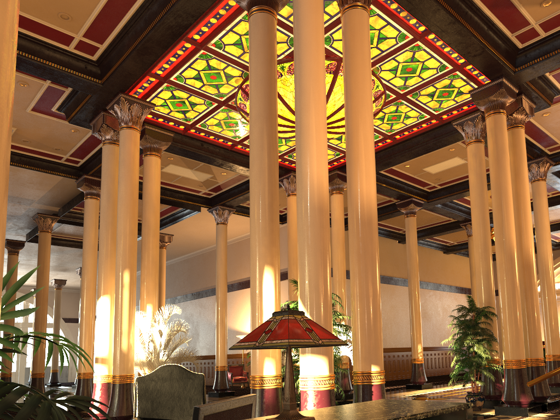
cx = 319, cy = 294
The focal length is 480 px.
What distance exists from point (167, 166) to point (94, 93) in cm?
399

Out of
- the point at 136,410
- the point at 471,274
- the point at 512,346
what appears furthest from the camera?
the point at 471,274

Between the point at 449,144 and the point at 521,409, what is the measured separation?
633 centimetres

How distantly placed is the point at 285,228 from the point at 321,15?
13030mm

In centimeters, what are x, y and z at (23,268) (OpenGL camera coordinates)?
(-1566, 138, -2533)

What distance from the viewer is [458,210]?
54.8 ft

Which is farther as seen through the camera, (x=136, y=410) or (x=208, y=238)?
(x=208, y=238)

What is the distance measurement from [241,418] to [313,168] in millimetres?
3182

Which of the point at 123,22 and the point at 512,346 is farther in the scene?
the point at 512,346

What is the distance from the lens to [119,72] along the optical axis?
310 inches

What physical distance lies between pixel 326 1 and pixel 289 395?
6885mm

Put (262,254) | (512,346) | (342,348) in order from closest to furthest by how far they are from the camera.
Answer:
1. (262,254)
2. (512,346)
3. (342,348)

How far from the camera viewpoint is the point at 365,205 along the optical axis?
217 inches

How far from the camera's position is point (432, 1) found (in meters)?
6.55

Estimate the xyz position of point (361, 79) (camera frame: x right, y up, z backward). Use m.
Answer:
(0.50, 2.60, -5.72)

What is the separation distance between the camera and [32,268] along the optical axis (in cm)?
2540

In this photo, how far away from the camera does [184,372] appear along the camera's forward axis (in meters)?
4.02

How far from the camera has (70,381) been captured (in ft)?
105

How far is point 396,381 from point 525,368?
10.9 meters

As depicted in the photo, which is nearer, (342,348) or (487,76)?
(487,76)

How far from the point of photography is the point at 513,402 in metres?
7.94

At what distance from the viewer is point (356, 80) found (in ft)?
18.8

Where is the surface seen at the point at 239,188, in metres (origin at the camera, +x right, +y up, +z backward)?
(-2.34, 3.13, -14.08)
